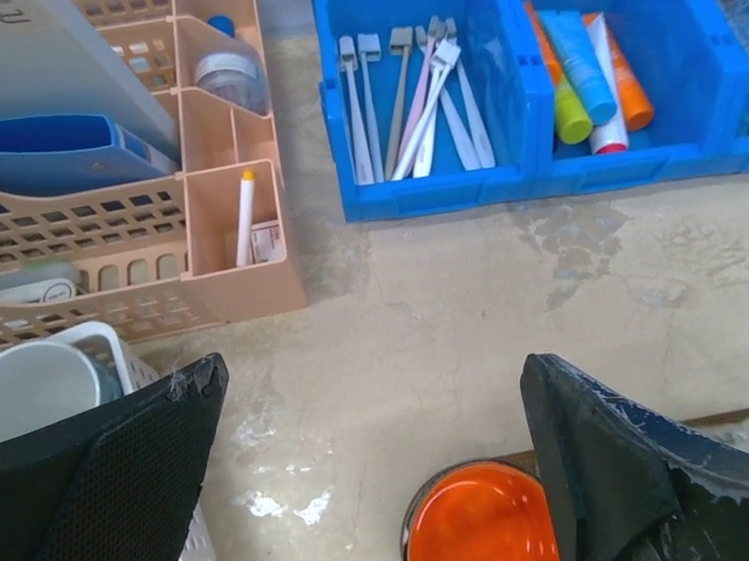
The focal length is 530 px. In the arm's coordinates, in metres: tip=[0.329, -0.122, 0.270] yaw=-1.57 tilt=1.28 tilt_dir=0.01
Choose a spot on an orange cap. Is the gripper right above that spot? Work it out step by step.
Orange cap: at (636, 109)
Where the gripper would land: (398, 467)
Gap right in the picture ≈ 0.210 m
Gap up in the picture ≈ 0.302 m
Picture right, in the arm's axes = (cos(yaw), sin(yaw)) = (cos(-1.57), sin(-1.57)) = (0.001, -1.000)
Picture up, in the arm's axes = (-sin(yaw), cos(yaw)) = (1.000, 0.001)
Move = gap right × picture right + gap up × picture up = 0.210 × (0.001, -1.000) + 0.302 × (1.000, 0.001) = (0.302, -0.210) m
New position = tip + move = (0.329, -0.122) + (0.302, -0.210) = (0.631, -0.332) m
Distance to move = √(0.302² + (-0.210)²) = 0.368 m
Lined up (within 0.02 m)? 0.368 ≥ 0.02, so no
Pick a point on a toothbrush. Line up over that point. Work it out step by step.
Toothbrush: at (359, 125)
Where the gripper would land: (398, 467)
Gap right in the picture ≈ -0.040 m
Gap up in the picture ≈ 0.294 m
Picture right, in the arm's axes = (cos(yaw), sin(yaw)) = (cos(-1.57), sin(-1.57)) = (0.001, -1.000)
Picture up, in the arm's axes = (-sin(yaw), cos(yaw)) = (1.000, 0.001)
Move = gap right × picture right + gap up × picture up = -0.040 × (0.001, -1.000) + 0.294 × (1.000, 0.001) = (0.294, 0.040) m
New position = tip + move = (0.329, -0.122) + (0.294, 0.040) = (0.623, -0.082) m
Distance to move = √(0.294² + 0.040²) = 0.297 m
Already lined up (within 0.02 m)? 0.297 ≥ 0.02, so no
